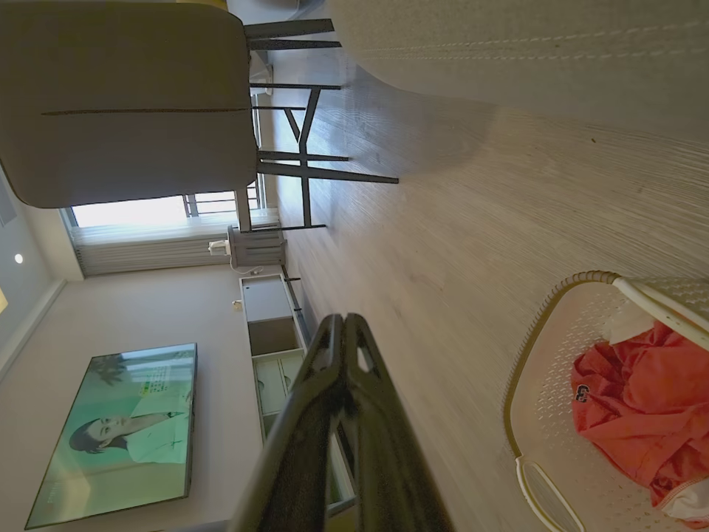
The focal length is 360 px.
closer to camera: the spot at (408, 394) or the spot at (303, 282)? the spot at (408, 394)
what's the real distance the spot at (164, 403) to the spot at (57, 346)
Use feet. 4.1 ft
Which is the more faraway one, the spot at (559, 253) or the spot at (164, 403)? the spot at (164, 403)
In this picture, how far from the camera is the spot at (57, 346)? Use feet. 9.3 ft
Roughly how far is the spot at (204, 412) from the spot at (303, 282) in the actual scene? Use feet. 4.1 ft
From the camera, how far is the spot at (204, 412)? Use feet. 7.8 ft
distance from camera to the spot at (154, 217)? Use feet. 12.6 ft
